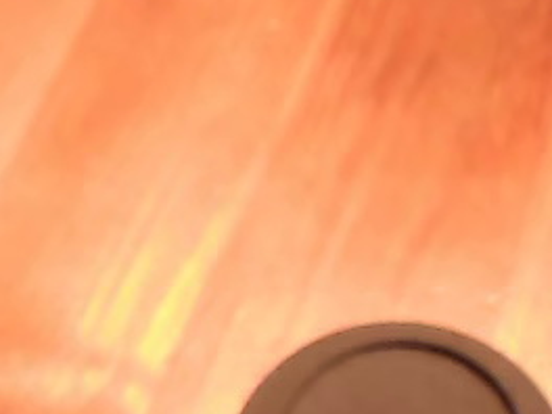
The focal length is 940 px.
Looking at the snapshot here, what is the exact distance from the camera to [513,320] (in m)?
0.143

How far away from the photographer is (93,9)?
182mm

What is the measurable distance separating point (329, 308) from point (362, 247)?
12mm

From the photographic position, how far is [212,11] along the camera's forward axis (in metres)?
0.180

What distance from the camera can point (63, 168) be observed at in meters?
0.164

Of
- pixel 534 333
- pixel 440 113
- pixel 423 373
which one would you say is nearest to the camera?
pixel 423 373

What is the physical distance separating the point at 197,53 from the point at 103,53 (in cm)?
1.7

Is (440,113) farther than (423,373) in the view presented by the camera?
Yes

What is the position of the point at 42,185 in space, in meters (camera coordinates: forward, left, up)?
(0.162, 0.039, 0.004)

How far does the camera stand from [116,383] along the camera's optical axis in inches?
5.63

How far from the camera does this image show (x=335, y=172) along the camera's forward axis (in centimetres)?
16.0

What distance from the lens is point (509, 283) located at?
14.7 centimetres

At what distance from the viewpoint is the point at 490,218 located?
0.153 m

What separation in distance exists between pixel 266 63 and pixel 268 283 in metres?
0.044

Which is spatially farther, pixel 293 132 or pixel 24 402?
pixel 293 132

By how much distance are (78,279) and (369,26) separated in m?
0.070

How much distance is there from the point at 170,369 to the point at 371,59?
6.7cm

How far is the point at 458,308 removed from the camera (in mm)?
145

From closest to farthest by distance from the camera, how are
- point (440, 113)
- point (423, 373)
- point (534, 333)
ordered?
point (423, 373) < point (534, 333) < point (440, 113)

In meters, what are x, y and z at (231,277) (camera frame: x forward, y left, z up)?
(0.151, 0.007, -0.011)

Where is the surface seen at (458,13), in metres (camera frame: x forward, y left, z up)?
(0.176, -0.034, 0.036)

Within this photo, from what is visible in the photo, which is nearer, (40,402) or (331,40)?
(40,402)
